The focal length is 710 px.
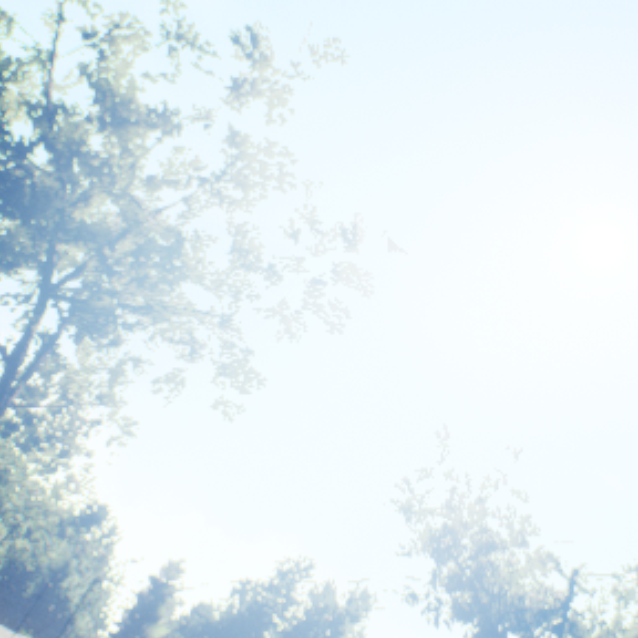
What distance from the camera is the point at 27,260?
31592 millimetres

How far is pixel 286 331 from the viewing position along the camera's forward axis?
26.0 meters

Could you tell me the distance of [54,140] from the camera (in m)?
24.2

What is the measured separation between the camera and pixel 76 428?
90.6 feet

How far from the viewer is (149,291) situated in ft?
78.9

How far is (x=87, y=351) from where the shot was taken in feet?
110

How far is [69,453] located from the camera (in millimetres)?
28467

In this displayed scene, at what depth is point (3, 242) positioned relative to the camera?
96.3 ft

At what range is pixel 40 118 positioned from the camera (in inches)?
939

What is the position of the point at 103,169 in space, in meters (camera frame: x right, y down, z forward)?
(-6.58, -4.75, 24.21)
